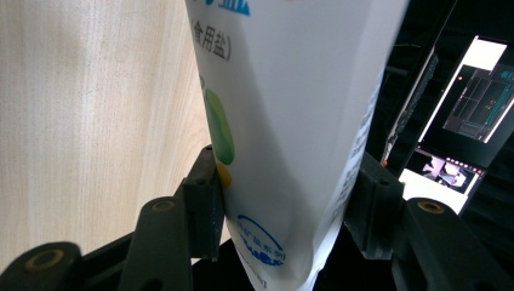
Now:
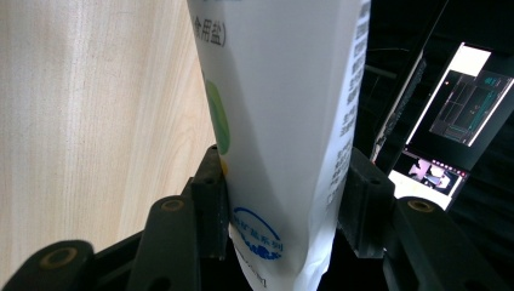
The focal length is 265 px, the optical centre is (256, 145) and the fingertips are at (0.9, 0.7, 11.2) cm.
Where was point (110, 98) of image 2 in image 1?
[123, 100]
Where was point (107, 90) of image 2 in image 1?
[119, 92]
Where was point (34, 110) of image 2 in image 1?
[49, 114]
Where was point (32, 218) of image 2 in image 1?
[48, 222]
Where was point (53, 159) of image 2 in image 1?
[68, 162]
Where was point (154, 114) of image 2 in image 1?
[166, 115]
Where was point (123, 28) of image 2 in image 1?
[134, 28]
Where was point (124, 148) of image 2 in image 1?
[137, 150]
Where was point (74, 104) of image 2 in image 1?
[87, 107]
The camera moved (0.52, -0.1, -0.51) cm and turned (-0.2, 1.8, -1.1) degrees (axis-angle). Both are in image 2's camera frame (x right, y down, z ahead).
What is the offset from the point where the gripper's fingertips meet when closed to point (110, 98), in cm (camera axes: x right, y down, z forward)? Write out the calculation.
Match in image 1: (123, 100)
Lens distortion: small
Without the rotation = (123, 100) rotated by (0.2, -1.8, 1.1) degrees = (113, 96)
Shift in x = 113 - 110 = 3 px, too small to triangulate
Estimated depth ≈ 19.3 cm
Right of the camera = (x - centre x) * depth / focal length = (110 - 256) * 19.3 / 265 = -10.6 cm
Down from the camera = (y - centre y) * depth / focal length = (98 - 145) * 19.3 / 265 = -3.4 cm
Offset = (right, down, depth) - fingertips = (-10.6, -3.4, 19.3) - (0.9, 0.7, 11.2) = (-11.5, -4.1, 8.1) cm
Is that point where the fingertips would close? no
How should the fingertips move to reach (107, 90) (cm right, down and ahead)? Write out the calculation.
Match in image 1: (119, 92)
Lens distortion: small
Without the rotation = (119, 92) rotated by (0.2, -1.8, 1.1) degrees = (109, 87)
Shift in y = 87 - 90 = -3 px, too small to triangulate
Estimated depth ≈ 18.8 cm
Right of the camera = (x - centre x) * depth / focal length = (107 - 256) * 18.8 / 265 = -10.6 cm
Down from the camera = (y - centre y) * depth / focal length = (90 - 145) * 18.8 / 265 = -3.9 cm
Offset = (right, down, depth) - fingertips = (-10.6, -3.9, 18.8) - (0.9, 0.7, 11.2) = (-11.5, -4.6, 7.6) cm
Is that point where the fingertips would close? no
